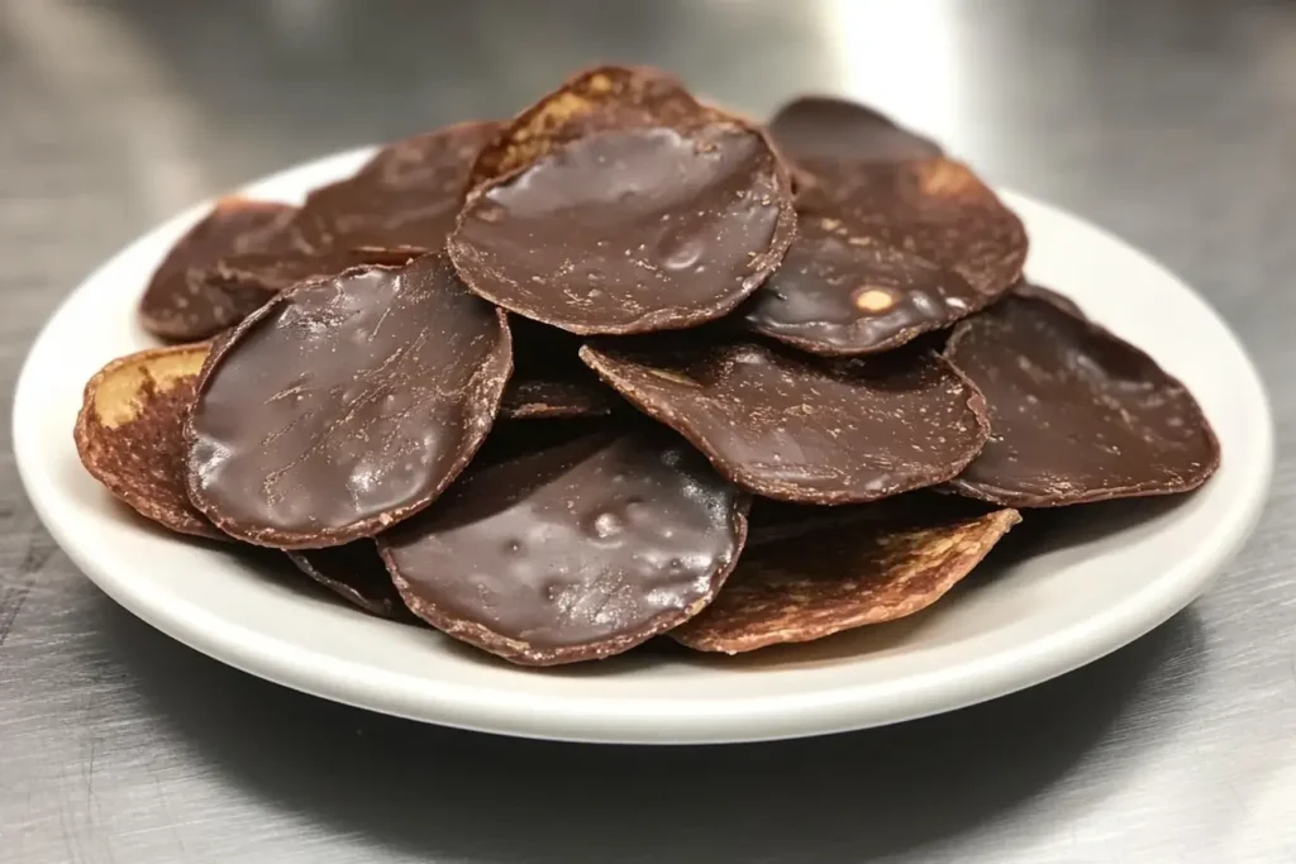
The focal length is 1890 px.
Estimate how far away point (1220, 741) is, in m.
0.301
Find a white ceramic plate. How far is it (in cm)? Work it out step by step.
Position in the image: (667, 686)
Edges: (68, 549), (1248, 531)
Apparent span = sqrt((1248 - 68)^2 + (549 - 531)^2) = 1180 px
Actual span ≈ 17.4 cm
Depth = focal length * actual span / apparent span = 1890 * 17.4 / 1180 = 27.9 cm
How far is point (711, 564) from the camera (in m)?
0.277
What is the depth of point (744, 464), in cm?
28.1
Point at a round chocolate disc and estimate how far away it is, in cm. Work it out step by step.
Position in the image: (806, 418)
Edges: (581, 356), (981, 440)
Apparent span = sqrt((981 - 581)^2 + (440 - 356)^2) = 409 px
Actual span ≈ 6.4 cm
Depth = focal length * actual span / apparent span = 1890 * 6.4 / 409 = 29.6 cm
